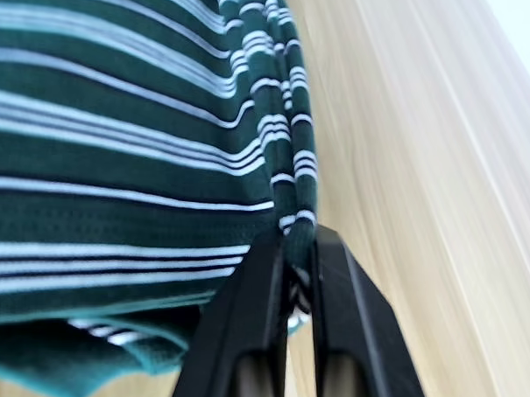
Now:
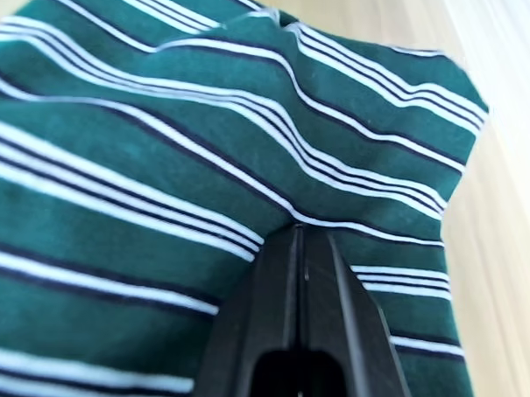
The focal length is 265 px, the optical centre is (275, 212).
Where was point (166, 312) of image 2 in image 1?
moved
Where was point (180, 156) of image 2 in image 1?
moved
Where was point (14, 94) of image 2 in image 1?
out of view
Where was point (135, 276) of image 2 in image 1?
moved
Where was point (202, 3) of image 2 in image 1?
out of view
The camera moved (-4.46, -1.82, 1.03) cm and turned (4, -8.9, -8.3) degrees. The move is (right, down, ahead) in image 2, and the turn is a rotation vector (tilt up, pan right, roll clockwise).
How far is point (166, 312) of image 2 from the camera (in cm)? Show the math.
Match in image 1: it moved, so can't triangulate
Depth by eye ≈ 7.1 cm
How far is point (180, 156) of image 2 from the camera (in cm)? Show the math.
Match in image 1: it moved, so can't triangulate
Depth by eye ≈ 7.6 cm
